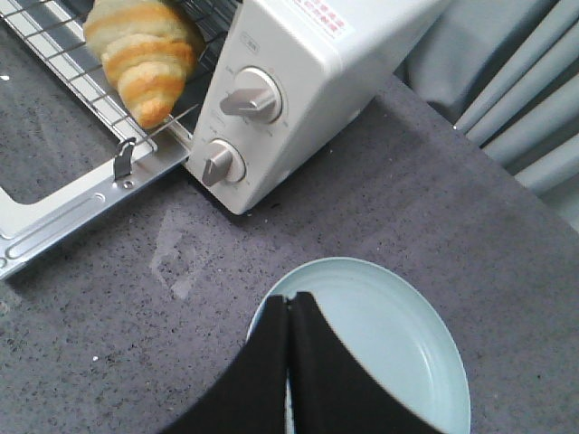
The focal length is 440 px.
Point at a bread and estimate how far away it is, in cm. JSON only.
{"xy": [147, 45], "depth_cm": 30.6}
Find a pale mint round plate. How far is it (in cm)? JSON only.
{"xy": [394, 334], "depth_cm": 40.3}
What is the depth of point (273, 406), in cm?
6.7
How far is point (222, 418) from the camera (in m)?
0.064
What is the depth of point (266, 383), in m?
0.074
